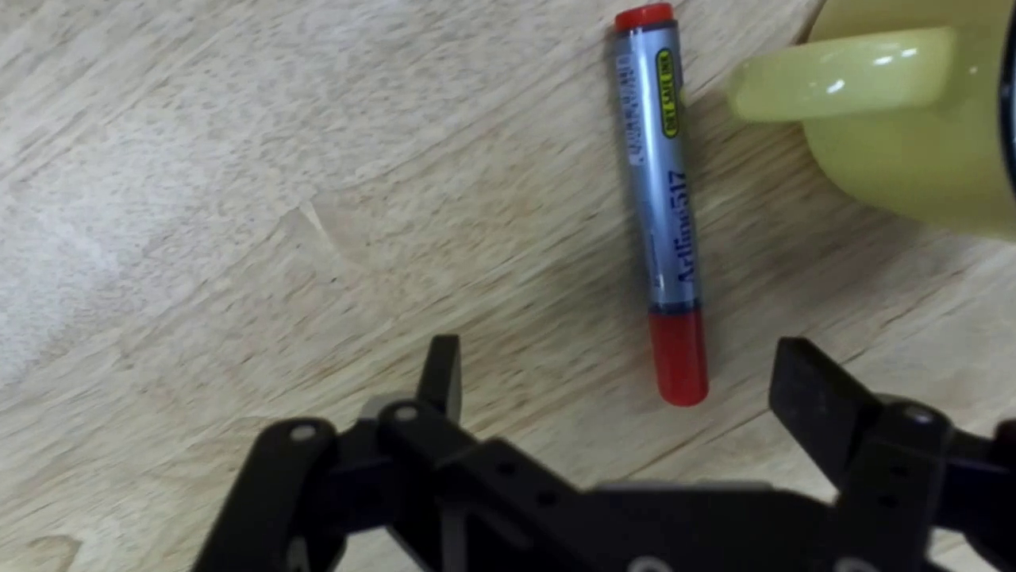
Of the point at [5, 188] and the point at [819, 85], the point at [819, 85] is higher.
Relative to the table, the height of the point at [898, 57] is 2.9 in.
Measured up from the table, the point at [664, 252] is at 0.7 in.
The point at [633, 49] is 0.7 in above the table.
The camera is 7.6 in above the table.
